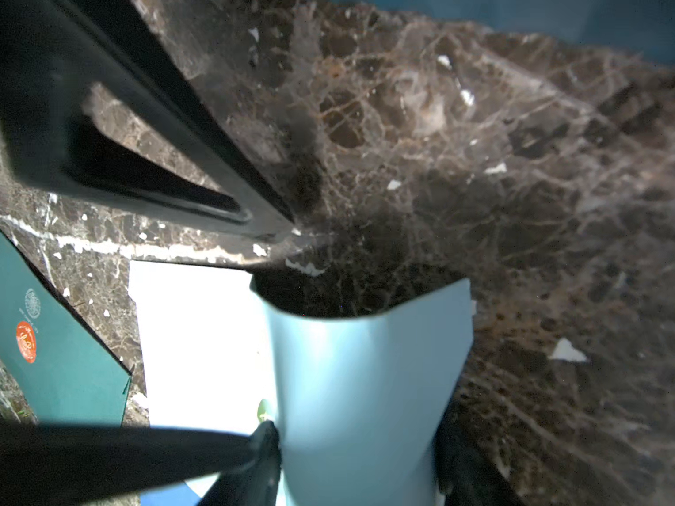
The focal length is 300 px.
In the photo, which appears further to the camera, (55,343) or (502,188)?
(55,343)

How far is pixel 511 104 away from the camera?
0.077m

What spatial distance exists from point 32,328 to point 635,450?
0.342 metres

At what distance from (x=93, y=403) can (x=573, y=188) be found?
27.6cm

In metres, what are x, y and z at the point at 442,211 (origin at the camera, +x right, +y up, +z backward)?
(0.032, 0.012, -0.088)

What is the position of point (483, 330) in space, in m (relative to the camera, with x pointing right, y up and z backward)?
(0.044, -0.022, -0.086)

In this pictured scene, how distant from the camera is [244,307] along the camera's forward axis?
130 millimetres

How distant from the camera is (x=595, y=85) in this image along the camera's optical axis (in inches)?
2.69

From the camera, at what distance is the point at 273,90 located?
0.368 feet

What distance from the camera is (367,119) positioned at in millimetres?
96

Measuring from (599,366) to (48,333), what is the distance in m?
0.310

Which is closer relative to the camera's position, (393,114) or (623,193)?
(623,193)

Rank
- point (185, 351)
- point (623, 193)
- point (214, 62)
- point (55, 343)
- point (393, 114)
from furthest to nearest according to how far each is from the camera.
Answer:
point (55, 343), point (185, 351), point (214, 62), point (393, 114), point (623, 193)

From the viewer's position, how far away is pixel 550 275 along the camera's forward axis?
0.251 feet

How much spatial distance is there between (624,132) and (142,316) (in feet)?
0.684

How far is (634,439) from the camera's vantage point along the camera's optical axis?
7.1 centimetres

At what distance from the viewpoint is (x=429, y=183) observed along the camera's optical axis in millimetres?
89

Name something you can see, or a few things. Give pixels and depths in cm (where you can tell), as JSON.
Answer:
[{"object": "dark green envelope", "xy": [51, 348], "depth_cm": 22.2}, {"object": "storage box", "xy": [625, 17], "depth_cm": 6.5}, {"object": "light blue envelope", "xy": [368, 380]}]
